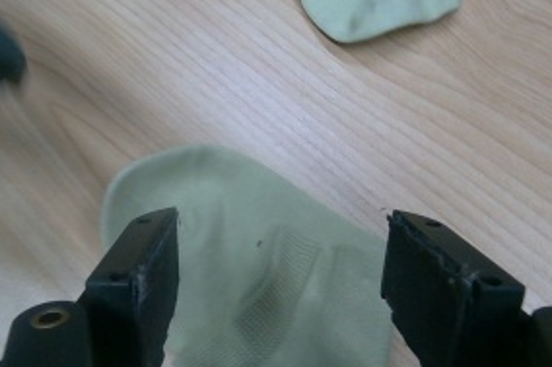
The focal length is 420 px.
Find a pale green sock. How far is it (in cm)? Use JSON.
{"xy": [354, 14], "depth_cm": 18.9}
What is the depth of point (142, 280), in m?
0.073
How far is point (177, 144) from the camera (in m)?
0.176
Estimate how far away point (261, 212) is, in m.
0.166
